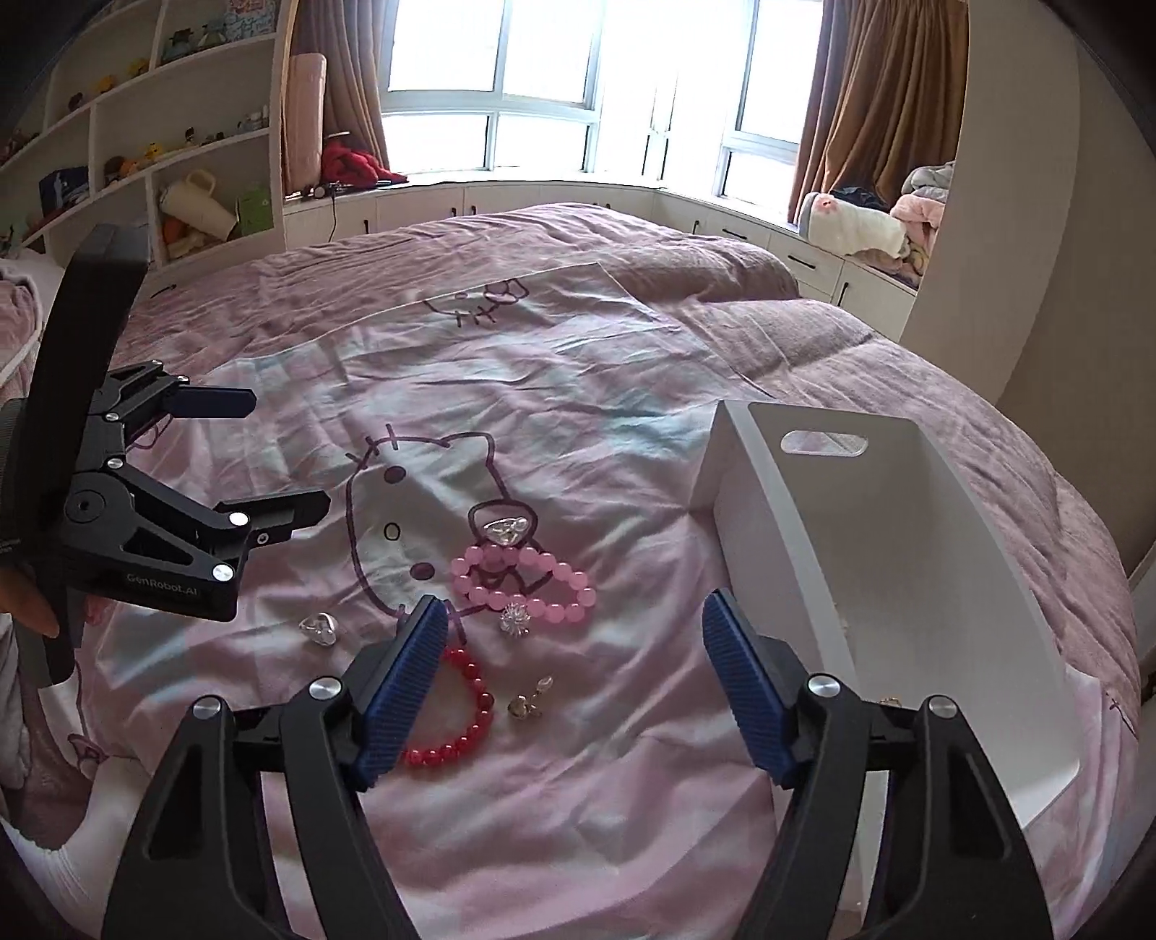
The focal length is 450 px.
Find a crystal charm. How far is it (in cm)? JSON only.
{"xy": [503, 533], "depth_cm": 28.6}
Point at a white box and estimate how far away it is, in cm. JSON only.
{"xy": [860, 553], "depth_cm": 30.0}
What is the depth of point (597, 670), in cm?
23.7
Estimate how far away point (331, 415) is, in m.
0.325
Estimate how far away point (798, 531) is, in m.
0.189
